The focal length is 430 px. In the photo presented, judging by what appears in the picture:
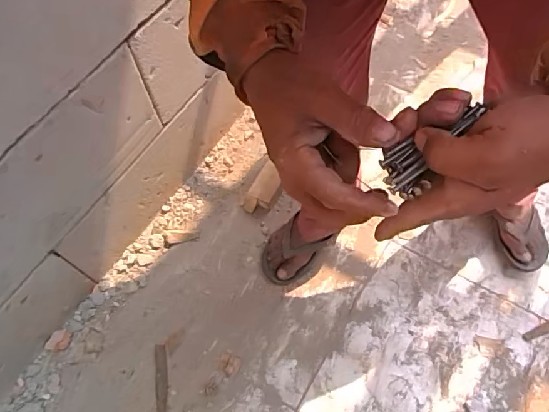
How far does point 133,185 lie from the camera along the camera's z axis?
0.851m

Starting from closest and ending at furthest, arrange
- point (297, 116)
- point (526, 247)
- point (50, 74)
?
1. point (297, 116)
2. point (50, 74)
3. point (526, 247)

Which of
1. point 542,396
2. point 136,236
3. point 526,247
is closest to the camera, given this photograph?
point 542,396

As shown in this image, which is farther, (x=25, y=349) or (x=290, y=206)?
(x=290, y=206)

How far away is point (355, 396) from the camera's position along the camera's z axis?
778 mm

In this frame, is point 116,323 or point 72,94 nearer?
point 72,94

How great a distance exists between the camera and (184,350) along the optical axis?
0.831 m

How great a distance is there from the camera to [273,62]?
29.5 centimetres

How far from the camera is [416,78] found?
116.1cm

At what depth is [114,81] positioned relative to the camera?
2.206ft

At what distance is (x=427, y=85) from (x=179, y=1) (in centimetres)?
72.4

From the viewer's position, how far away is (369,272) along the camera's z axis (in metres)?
0.893

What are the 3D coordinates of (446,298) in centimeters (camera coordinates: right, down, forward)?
(35.6, 19.2, 85.2)

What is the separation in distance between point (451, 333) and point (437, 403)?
0.456 ft

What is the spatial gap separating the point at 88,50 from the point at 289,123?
44.8 cm

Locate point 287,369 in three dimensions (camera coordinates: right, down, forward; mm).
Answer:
(25, 318, 808)

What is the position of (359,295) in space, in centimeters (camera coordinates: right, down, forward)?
(17.7, 18.7, 86.9)

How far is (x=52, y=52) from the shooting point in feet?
1.864

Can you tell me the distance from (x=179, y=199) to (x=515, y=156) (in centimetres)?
85.2

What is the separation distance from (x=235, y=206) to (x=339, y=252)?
25.9cm

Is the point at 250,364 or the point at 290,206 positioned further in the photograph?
the point at 290,206

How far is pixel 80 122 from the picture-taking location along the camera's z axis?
2.145 feet

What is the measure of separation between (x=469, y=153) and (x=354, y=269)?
69.0 cm
